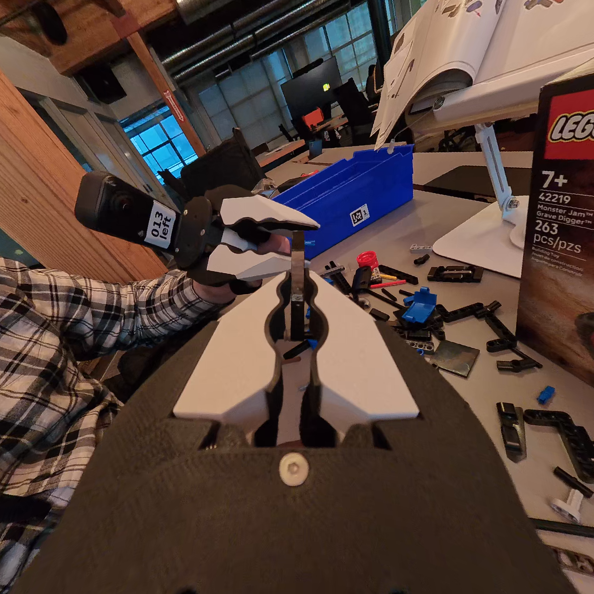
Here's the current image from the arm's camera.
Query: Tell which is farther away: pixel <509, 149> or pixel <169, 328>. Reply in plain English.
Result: Pixel <509, 149> is farther.
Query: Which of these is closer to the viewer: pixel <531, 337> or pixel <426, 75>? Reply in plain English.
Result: Pixel <531, 337> is in front.
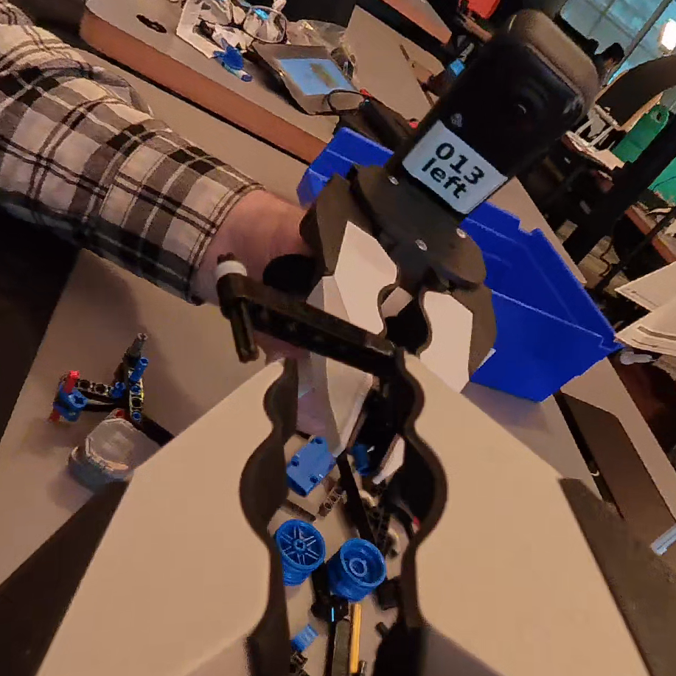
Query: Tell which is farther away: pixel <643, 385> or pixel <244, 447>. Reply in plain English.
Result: Pixel <643, 385> is farther.
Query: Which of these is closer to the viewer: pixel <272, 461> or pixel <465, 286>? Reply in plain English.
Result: Pixel <272, 461> is in front.
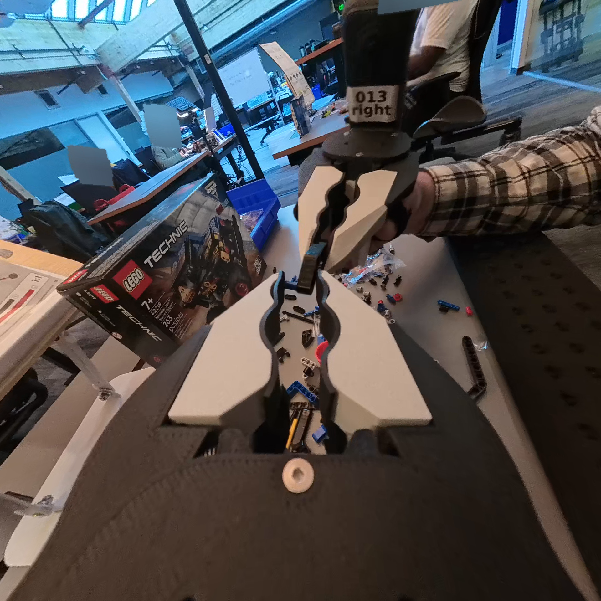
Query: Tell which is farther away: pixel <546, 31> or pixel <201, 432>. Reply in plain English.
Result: Pixel <546, 31> is farther.
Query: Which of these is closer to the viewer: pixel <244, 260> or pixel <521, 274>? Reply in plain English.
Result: Pixel <521, 274> is in front.
